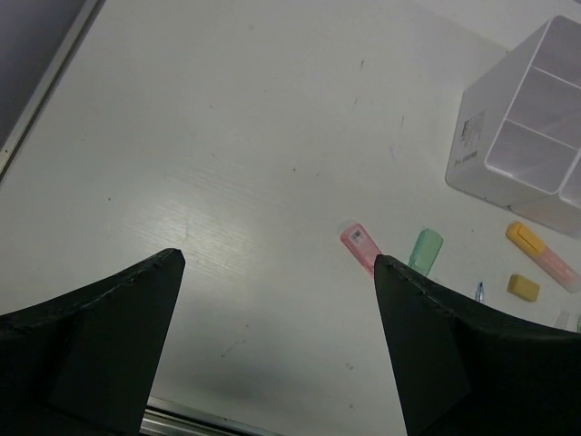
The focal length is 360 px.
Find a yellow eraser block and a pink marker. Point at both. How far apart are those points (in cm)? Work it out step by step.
Yellow eraser block: pixel (521, 286), depth ≈ 42.3 cm
Pink marker: pixel (356, 238), depth ≈ 38.8 cm
Difference across the image ≈ 21.4 cm
Depth difference = 42.3 − 38.8 = 3.5 cm
Straight-line distance = √(difference across the image² + depth difference²) = √(21.4² + 3.5²) = 21.7 cm
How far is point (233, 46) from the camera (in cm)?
41.1
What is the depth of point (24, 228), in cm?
33.6
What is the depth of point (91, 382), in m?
0.085
